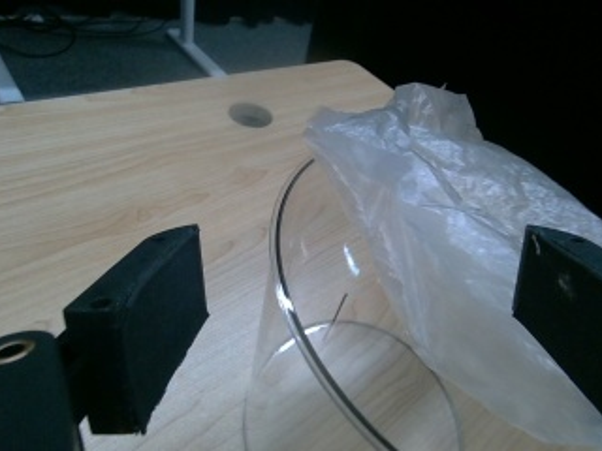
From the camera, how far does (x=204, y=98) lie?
18.52 inches

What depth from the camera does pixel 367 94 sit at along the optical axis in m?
0.576

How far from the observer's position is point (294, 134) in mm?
465

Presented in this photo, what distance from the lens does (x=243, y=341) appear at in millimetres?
277

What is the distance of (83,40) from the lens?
1752 millimetres

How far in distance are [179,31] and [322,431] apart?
2.053 m

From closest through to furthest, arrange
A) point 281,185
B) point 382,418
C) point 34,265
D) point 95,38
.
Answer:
point 382,418 → point 34,265 → point 281,185 → point 95,38

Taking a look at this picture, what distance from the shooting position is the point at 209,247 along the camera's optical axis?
32.6 centimetres

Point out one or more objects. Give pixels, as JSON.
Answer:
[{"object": "film", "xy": [448, 217]}]

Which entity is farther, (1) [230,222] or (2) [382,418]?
(1) [230,222]

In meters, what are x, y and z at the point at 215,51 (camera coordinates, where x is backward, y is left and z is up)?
(-1.983, 0.409, 0.838)

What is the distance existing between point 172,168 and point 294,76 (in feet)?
0.864

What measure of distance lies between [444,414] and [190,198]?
26.0cm

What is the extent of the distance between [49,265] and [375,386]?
23.5cm

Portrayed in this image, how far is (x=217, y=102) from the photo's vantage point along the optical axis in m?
0.471

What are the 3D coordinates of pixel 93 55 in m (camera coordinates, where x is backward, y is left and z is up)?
(-1.686, 0.839, 0.690)

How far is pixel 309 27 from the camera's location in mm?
2507

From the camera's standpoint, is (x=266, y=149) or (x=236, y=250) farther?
(x=266, y=149)
